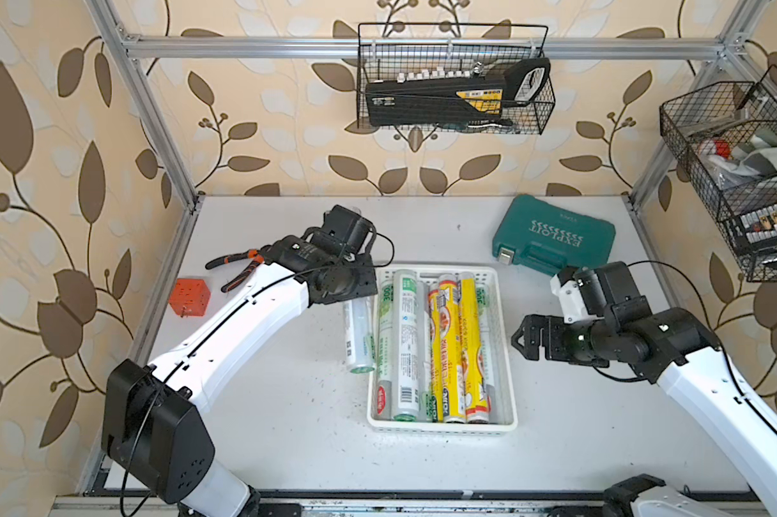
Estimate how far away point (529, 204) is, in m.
1.170
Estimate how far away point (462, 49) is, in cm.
92.4
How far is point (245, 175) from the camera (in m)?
1.209
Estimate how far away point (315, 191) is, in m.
1.262
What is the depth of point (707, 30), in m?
0.923
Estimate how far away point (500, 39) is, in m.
0.928
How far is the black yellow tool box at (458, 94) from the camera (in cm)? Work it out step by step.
Edge pixels: (456, 67), (460, 121)
Real span: about 9.5 cm
Span in the image = sqrt((460 - 456)^2 + (121 - 67)^2) = 54 px
Focal length: about 470 px
Depth = focal length * real span / span in the image = 470 * 9.5 / 54 = 82.7 cm
